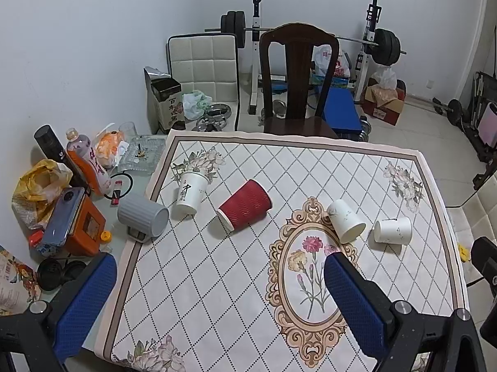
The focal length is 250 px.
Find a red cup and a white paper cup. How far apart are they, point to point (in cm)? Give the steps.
Red cup: pixel (249, 204), depth ≈ 55.0 cm
White paper cup: pixel (345, 220), depth ≈ 50.4 cm
Difference in the image plane ≈ 21.6 cm
Depth difference = 55.0 - 50.4 = 4.6 cm
Total distance = √(difference in the image plane² + depth difference²) = √(21.6² + 4.6²) = 22.1 cm
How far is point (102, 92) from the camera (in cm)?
81.5
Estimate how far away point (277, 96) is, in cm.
217.9
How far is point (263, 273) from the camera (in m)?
0.508
